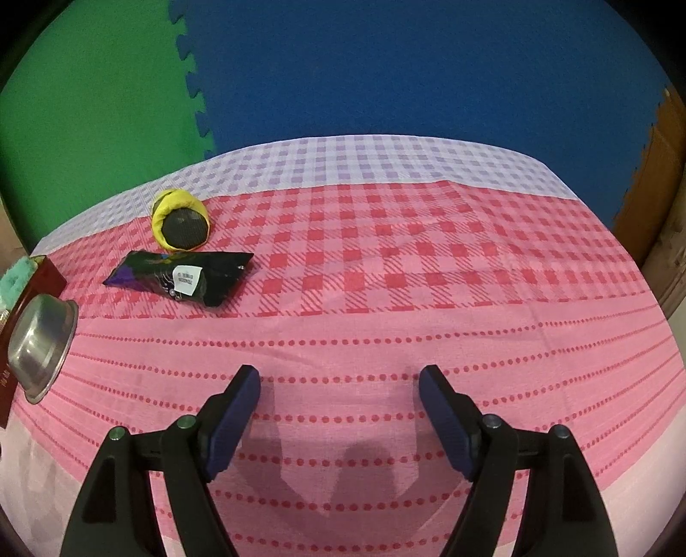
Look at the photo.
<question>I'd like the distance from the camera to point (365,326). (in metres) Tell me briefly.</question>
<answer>The camera is separated from point (365,326) by 0.140 metres.</answer>
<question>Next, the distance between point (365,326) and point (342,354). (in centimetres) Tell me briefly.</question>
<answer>Between point (365,326) and point (342,354), the distance is 2.0 centimetres.</answer>
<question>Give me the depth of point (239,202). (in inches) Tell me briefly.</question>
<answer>Point (239,202) is at a depth of 9.6 inches.</answer>
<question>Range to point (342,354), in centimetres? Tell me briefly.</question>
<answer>Point (342,354) lies at roughly 13.1 centimetres from the camera.</answer>
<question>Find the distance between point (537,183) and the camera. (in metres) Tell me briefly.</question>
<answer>From where the picture was taken, point (537,183) is about 0.254 metres away.</answer>
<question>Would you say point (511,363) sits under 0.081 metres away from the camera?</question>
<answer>Nope</answer>
